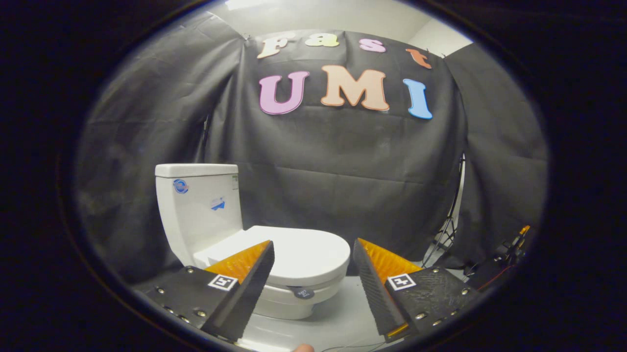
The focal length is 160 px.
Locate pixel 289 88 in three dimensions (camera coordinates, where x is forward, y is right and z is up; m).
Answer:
(0.730, -0.155, 0.590)

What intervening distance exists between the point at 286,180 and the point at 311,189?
141 millimetres

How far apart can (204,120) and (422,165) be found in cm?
120.6

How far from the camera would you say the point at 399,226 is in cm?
74.4

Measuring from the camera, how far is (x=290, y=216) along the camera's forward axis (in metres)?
0.813

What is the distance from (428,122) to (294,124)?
0.732 m

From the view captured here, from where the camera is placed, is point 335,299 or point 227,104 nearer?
point 335,299

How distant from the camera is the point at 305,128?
76.2cm

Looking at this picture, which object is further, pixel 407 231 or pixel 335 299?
pixel 407 231

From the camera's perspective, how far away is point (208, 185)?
1.513 feet

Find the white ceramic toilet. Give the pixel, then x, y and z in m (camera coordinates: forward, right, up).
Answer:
[201, 210], at (0.409, -0.373, -0.105)

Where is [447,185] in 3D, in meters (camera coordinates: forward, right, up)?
(0.691, 0.741, -0.018)

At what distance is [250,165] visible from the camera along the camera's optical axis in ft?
2.713

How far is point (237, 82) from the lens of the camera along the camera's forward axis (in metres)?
0.740

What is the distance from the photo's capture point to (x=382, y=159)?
2.353ft

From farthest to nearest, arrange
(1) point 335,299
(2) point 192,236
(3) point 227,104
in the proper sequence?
(3) point 227,104 > (1) point 335,299 > (2) point 192,236

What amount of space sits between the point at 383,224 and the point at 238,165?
34.37 inches

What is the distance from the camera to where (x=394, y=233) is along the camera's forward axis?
753 mm
